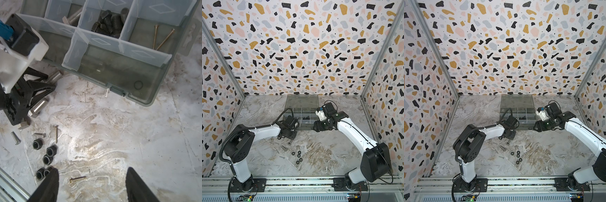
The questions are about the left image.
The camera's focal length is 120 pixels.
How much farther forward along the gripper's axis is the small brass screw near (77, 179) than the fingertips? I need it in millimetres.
The small brass screw near (77, 179) is 106 millimetres ahead.
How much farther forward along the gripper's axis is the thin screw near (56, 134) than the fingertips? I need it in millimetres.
The thin screw near (56, 134) is 162 millimetres ahead.
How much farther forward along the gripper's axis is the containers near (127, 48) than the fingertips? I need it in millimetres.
The containers near (127, 48) is 140 millimetres ahead.
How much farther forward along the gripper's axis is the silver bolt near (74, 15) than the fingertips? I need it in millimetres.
The silver bolt near (74, 15) is 227 millimetres ahead.
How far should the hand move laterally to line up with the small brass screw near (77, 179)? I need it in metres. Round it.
Estimate: 0.03 metres to the left.
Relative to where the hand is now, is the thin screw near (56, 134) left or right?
It's left for the thin screw near (56, 134).
